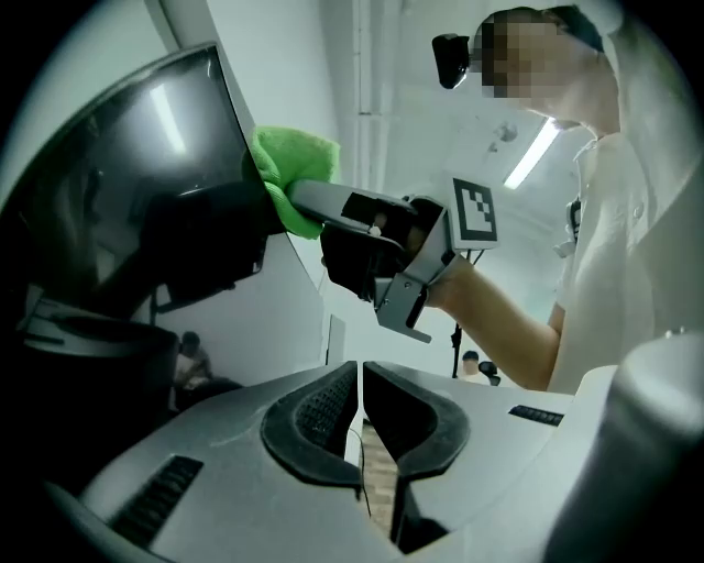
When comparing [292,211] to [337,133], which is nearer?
[292,211]

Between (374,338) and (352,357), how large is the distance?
36.6 cm

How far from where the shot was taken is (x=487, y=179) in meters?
1.932

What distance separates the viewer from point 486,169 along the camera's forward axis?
1.795 metres

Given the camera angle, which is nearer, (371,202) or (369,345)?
(371,202)

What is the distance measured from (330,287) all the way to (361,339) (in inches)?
29.45

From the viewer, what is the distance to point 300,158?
0.393 feet

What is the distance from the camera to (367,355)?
193.7 cm

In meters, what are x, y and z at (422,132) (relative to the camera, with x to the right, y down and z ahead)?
(0.872, -1.892, 1.629)

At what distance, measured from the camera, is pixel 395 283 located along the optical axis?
0.447 feet

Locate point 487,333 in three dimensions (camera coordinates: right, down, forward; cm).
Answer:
(13.7, 5.6, 14.0)

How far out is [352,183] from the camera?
75.75 inches

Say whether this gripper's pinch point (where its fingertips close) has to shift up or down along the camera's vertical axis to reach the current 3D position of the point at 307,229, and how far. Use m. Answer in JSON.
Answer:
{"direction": "up", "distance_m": 0.094}

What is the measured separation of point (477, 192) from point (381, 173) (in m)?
1.918

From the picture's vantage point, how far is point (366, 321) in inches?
81.30

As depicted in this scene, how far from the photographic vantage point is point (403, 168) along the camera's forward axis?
2.257 meters

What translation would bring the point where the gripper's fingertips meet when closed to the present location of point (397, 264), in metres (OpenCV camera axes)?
(0.031, -0.067, 0.038)

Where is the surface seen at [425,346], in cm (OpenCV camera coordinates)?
(90.6, 87.1, 196.7)

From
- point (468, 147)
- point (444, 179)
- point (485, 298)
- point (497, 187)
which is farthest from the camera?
point (497, 187)

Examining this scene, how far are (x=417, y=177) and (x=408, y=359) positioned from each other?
2.701 meters

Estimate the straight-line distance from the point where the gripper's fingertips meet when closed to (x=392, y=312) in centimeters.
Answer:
4.9

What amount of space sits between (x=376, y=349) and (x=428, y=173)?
268.8 centimetres

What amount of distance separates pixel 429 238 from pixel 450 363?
2.439 metres

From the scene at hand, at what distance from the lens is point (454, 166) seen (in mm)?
1956

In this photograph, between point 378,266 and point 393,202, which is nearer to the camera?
point 393,202

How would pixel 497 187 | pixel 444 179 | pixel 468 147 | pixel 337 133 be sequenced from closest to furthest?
pixel 444 179 → pixel 337 133 → pixel 468 147 → pixel 497 187

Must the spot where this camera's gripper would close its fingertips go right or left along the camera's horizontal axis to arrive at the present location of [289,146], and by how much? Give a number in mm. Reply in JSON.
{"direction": "left", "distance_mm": 63}
